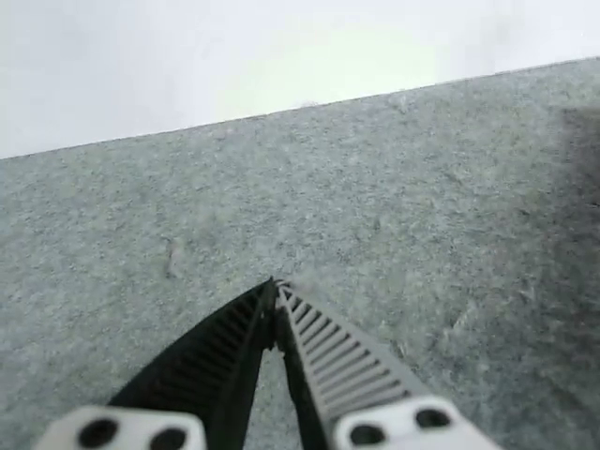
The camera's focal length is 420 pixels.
What's the z-distance of point (93, 247) from the camera in cm? -> 32.0
how far away is point (183, 147) from point (104, 264)
Answer in cm. -> 15.6
Say the depth of point (183, 147). Answer in cm. -> 41.6
Distance between point (355, 125) and point (547, 231) please
Answer in cm. -> 19.6
Which one is more in the foreground, point (355, 125) or point (590, 137)? -> point (590, 137)
Can you tell how far point (104, 264) is from the camera in cm? -> 30.2
Please tell me the depth of point (349, 184) as seen from the camera. Answer in cm. -> 33.3
